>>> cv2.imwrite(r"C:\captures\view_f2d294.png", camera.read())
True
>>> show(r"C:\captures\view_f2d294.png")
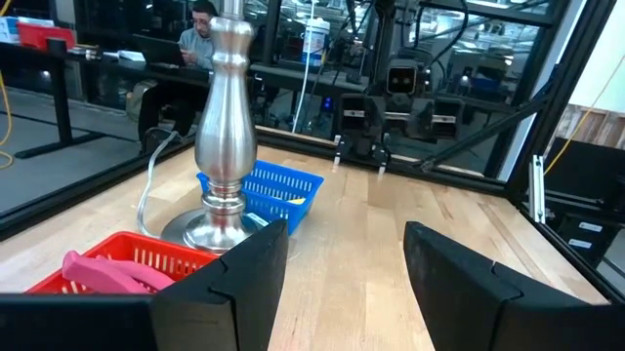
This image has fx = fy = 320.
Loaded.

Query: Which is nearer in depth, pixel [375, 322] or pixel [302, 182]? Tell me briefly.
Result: Pixel [375, 322].
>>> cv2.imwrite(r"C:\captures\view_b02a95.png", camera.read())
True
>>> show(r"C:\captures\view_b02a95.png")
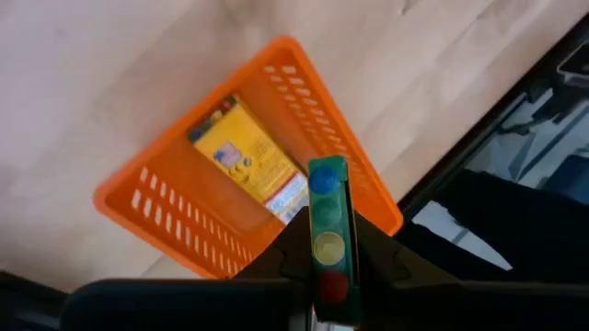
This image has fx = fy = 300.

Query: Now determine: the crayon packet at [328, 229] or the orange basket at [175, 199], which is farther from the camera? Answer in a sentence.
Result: The orange basket is farther.
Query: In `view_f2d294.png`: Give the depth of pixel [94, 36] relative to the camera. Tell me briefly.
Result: Roughly 8.8 feet from the viewpoint.
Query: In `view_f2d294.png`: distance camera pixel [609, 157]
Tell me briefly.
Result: Approximately 9.6 feet.
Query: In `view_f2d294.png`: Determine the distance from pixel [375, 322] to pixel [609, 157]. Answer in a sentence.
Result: I get 12.4 feet.
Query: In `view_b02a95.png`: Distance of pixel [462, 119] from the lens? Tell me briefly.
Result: Around 0.9 feet.
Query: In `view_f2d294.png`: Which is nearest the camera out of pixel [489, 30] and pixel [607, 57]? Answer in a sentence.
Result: Pixel [607, 57] is closer to the camera.
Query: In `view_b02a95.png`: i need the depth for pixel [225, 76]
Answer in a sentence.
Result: The camera is 0.6 feet from pixel [225, 76].
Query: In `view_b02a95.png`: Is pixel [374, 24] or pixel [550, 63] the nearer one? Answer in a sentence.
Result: The closer one is pixel [374, 24].
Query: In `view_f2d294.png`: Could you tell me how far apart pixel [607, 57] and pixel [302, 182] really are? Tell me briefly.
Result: Somewhere around 10.9 feet.
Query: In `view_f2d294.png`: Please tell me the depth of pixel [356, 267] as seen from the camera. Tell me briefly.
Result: Close to 1.3 feet.
